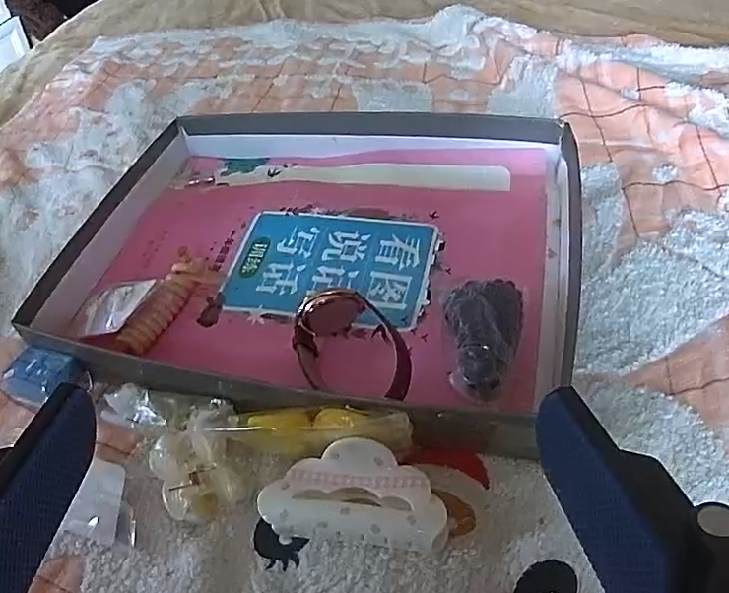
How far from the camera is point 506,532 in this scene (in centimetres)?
23.8

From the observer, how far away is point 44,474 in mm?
88

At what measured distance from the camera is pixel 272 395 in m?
0.269

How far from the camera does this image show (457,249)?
35.9 cm

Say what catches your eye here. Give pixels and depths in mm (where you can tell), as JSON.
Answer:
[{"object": "red bracelet", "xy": [353, 354]}, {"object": "white cloud hair clip", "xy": [353, 495], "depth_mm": 239}, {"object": "grey tray", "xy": [567, 262], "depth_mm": 311}]

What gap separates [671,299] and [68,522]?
13.00 inches

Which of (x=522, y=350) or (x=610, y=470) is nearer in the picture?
(x=610, y=470)

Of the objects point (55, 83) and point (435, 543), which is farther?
point (55, 83)

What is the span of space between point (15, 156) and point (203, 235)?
296mm

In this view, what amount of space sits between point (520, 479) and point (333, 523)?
0.279 ft

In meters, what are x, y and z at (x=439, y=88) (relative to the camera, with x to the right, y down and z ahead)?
(0.068, -0.181, 0.506)

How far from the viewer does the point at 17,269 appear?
0.405m

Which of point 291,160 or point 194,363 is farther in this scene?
point 291,160

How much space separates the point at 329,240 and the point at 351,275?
0.034 metres

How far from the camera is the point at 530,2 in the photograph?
2.070ft

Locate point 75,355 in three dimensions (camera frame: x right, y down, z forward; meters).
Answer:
(-0.158, 0.035, 0.307)

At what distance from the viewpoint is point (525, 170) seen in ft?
1.315

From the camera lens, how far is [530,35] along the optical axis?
1.644 feet
